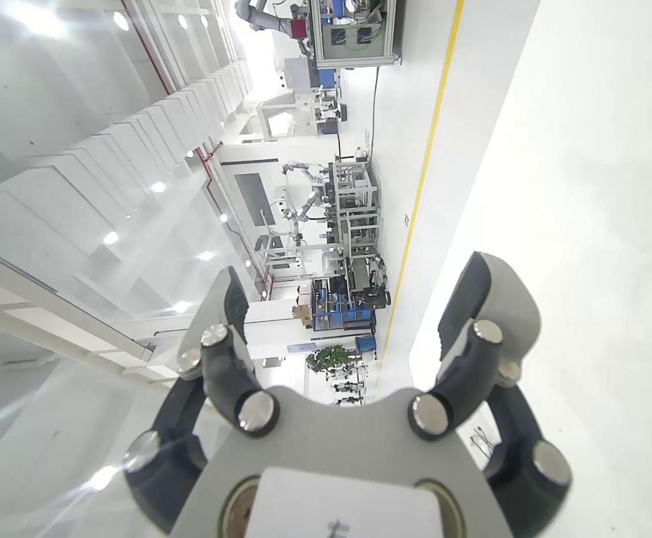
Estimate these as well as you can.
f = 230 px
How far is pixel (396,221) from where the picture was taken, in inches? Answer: That's 130.5 in.
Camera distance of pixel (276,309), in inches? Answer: That's 246.7 in.
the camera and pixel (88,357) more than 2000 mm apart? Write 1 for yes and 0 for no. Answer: 1
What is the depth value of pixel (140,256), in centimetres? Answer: 419.3 cm or so.
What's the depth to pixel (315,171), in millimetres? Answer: It's about 4512 mm away.
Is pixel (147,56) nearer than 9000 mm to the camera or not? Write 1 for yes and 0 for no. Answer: 1
